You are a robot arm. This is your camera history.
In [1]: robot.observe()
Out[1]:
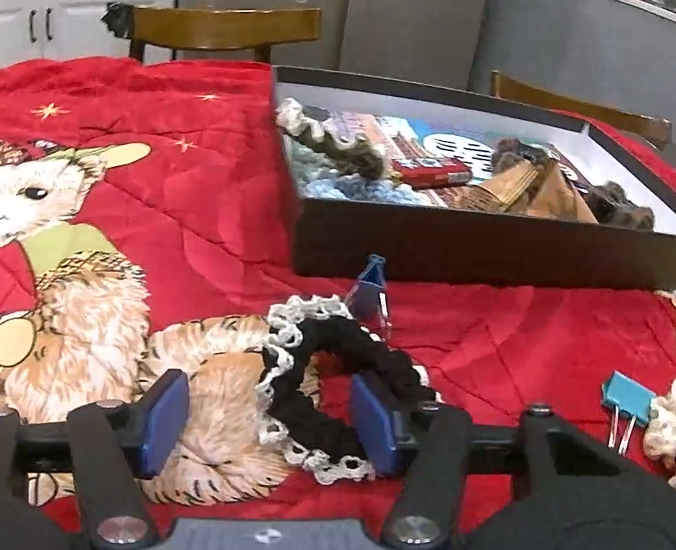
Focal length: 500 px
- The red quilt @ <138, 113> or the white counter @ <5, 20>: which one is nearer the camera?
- The red quilt.
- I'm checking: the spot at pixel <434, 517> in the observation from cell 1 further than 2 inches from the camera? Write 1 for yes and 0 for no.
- 1
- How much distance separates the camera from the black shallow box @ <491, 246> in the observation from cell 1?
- ~9.3 inches.
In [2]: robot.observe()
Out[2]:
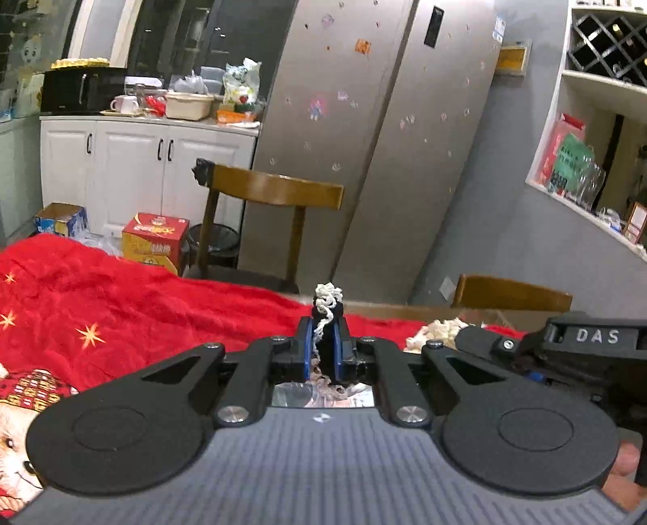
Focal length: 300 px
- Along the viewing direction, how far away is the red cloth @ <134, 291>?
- ~11.5 inches.
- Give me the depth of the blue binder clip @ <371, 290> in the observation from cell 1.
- ~8.2 inches.
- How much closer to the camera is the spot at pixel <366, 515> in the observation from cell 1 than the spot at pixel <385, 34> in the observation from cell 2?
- 31.1 inches.
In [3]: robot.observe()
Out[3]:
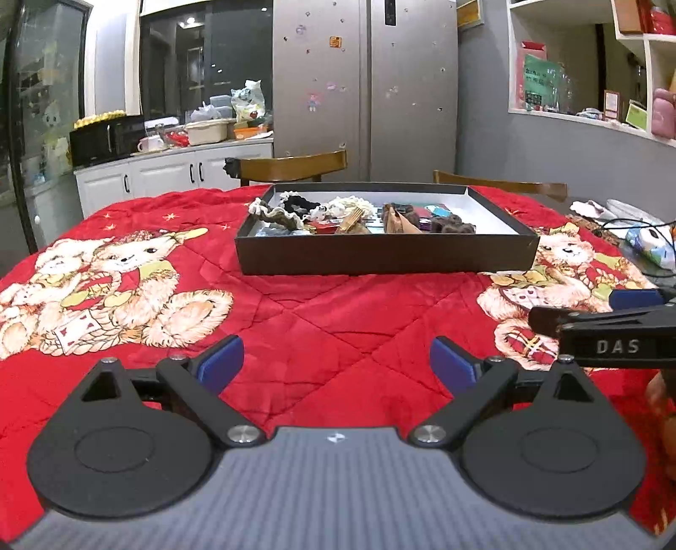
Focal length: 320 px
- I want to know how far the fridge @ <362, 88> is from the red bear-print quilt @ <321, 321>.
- ~54.0 inches.
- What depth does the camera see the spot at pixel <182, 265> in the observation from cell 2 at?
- ~57.4 inches.
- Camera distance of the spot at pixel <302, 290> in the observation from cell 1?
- ~8.8 inches.
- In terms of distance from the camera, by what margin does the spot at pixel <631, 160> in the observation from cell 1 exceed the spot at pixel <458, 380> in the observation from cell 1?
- ~7.7 inches.
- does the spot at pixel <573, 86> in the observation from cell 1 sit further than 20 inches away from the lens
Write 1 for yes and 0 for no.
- 1
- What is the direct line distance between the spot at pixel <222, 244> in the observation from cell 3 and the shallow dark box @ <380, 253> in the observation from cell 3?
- ~7.9 inches.
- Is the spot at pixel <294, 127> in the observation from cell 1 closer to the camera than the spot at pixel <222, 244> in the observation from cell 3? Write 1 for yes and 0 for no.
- 1
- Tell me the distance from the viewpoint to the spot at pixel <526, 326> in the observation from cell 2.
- ~19.7 inches.
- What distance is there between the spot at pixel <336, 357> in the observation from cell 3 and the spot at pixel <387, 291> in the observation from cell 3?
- ~3.7 inches.
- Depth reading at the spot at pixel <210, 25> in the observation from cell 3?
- ~64.2 inches.
